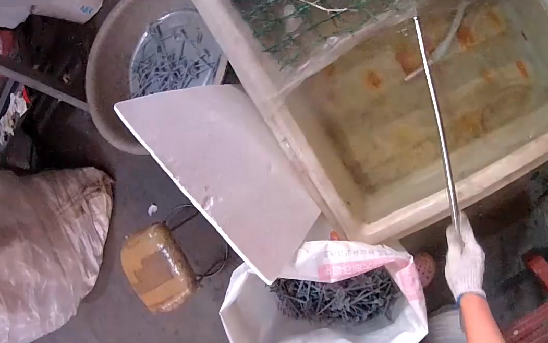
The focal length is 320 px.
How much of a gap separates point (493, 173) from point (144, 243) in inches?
36.83

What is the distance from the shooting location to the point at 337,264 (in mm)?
555

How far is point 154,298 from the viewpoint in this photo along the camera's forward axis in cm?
84.5

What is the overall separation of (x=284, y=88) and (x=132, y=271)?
2.185 feet

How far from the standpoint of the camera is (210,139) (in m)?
0.590

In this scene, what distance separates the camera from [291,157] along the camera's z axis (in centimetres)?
72.8

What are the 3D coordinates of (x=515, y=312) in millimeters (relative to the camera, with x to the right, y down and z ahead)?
(819, 464, 788)

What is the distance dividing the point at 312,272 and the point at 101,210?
96.5cm

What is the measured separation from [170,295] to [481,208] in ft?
3.215

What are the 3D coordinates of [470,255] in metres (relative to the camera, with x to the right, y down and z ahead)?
(0.310, 0.128, 0.428)

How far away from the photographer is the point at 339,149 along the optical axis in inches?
34.15

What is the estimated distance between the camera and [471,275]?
41.3 centimetres

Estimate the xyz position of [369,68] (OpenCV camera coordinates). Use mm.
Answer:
(242, -283, 810)

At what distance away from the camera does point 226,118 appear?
0.683m

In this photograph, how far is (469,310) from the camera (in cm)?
37.6

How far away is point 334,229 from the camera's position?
724mm
